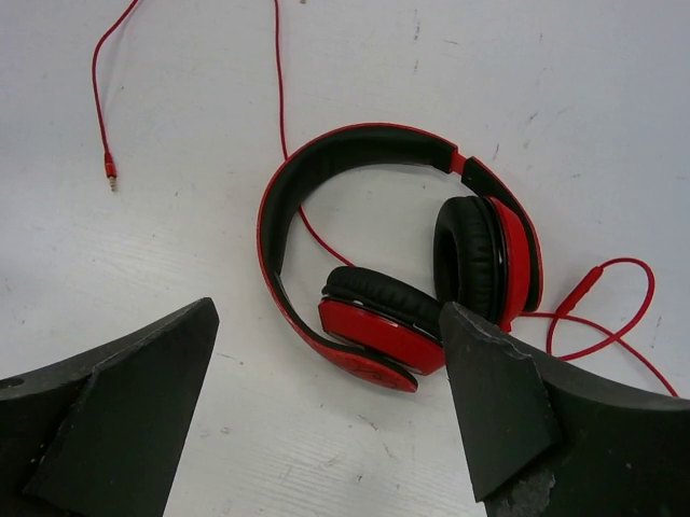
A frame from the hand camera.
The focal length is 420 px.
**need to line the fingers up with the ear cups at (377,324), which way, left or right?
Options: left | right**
right

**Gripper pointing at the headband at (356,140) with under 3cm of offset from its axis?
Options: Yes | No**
No

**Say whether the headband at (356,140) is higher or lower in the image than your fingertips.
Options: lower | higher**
higher

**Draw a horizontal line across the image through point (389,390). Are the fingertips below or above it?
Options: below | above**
above

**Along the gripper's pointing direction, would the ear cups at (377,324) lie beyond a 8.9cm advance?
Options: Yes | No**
No

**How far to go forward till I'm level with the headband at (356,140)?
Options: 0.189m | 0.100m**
0.189m

